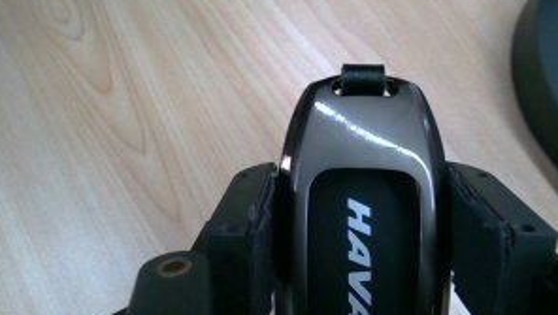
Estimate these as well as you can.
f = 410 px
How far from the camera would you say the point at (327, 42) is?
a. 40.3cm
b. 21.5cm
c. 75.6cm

b.

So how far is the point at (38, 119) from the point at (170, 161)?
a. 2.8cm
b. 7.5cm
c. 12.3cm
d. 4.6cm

b.

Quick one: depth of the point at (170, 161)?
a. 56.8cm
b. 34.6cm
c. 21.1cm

c.

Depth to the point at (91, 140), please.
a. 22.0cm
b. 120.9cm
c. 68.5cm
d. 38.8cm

a.

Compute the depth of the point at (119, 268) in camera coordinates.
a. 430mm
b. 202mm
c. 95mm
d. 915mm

b.

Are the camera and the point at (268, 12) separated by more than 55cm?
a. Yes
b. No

b.

